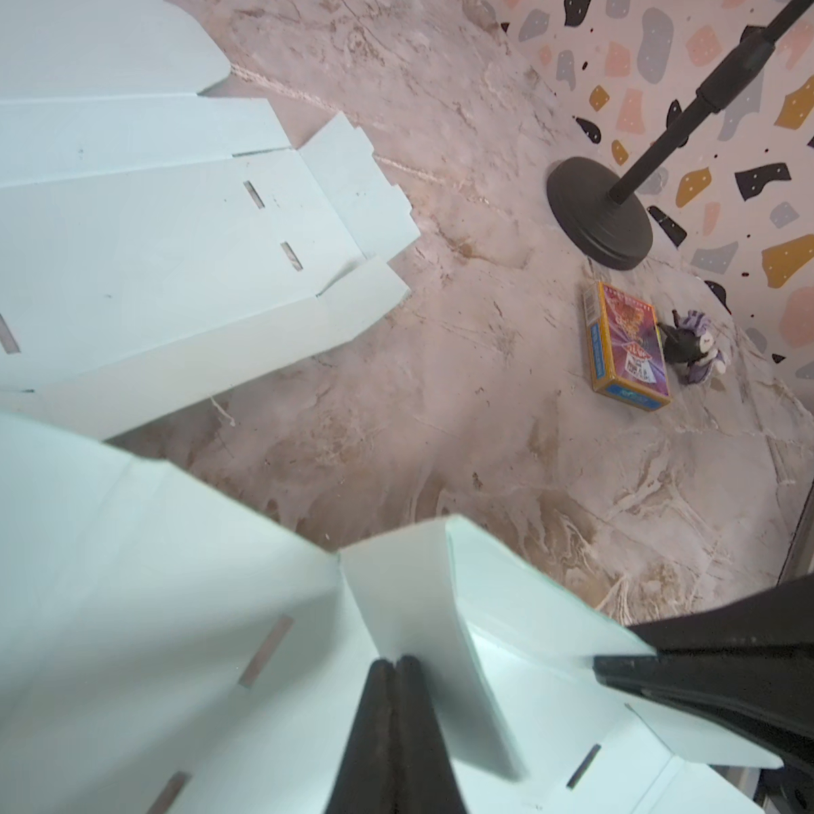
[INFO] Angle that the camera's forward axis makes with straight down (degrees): 36
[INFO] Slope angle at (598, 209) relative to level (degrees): 7
